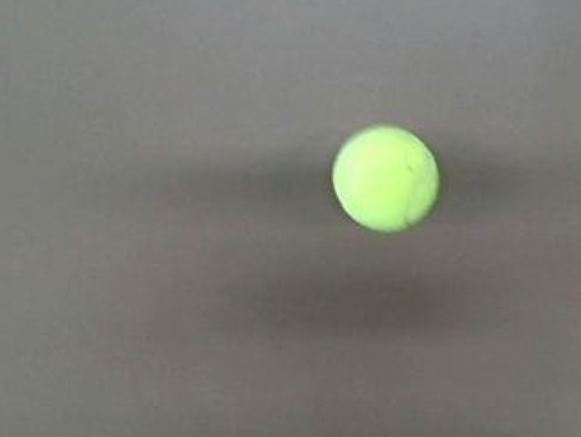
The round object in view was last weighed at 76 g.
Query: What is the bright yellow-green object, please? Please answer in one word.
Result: Ball
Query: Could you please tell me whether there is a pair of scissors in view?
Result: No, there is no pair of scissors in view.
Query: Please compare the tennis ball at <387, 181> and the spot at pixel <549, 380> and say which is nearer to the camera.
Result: The closer one is the tennis ball at <387, 181>.
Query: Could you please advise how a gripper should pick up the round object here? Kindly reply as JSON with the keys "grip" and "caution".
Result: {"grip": "Close the fingers evenly on opposite sides, around its widest part", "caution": "Approach gently, as it may roll if nudged"}
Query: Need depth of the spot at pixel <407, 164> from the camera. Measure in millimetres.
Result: Around 410 mm.
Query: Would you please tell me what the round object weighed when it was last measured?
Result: The round object weighed 76 g when it was last measured.
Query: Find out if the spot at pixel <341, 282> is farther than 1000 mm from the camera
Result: no
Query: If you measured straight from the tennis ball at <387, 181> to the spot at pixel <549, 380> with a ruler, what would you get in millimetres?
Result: Around 210 mm, point to point.
